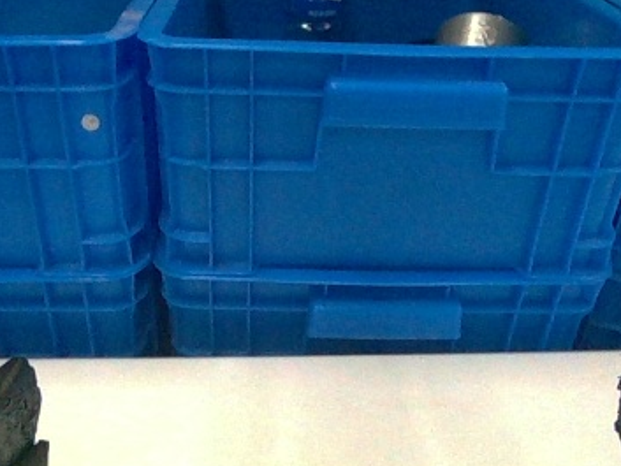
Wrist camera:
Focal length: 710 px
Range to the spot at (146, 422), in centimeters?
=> 42.7 cm
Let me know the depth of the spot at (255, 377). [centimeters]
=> 46.5 cm
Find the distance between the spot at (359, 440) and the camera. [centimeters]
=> 42.5 cm
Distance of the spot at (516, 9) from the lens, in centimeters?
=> 67.1 cm
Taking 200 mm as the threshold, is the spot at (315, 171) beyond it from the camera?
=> yep
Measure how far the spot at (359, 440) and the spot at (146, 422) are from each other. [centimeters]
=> 12.8 cm
